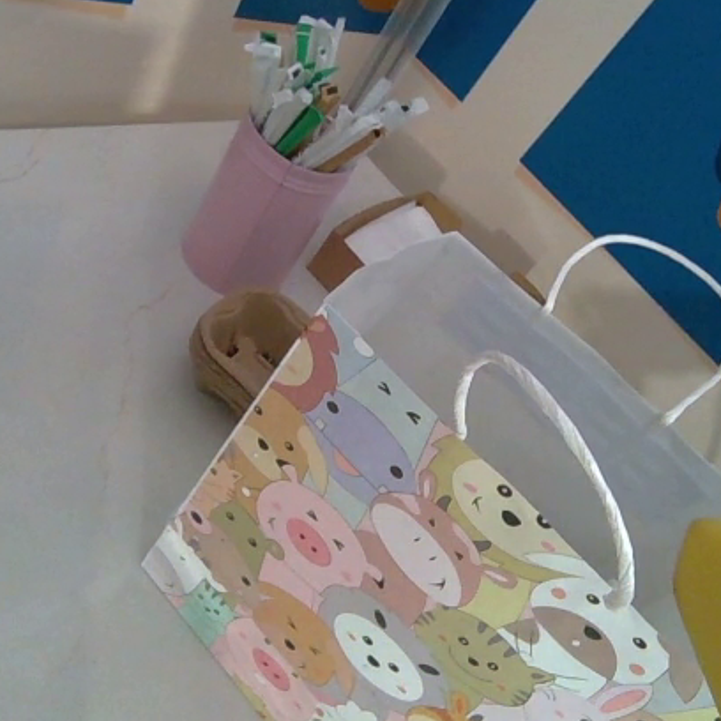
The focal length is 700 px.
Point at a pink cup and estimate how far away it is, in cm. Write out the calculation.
Pixel: (264, 209)
Edges: (208, 191), (306, 244)
Span in pixels = sqrt((306 - 208)**2 + (244 - 191)**2) = 111 px
Real span ~ 9.7 cm
Distance = focal length * real span / span in pixels = 700 * 9.7 / 111 = 61.2 cm
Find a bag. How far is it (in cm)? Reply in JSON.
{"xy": [357, 564], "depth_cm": 31.0}
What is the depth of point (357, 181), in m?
0.887
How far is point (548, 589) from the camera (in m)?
0.253
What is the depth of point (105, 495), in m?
0.458
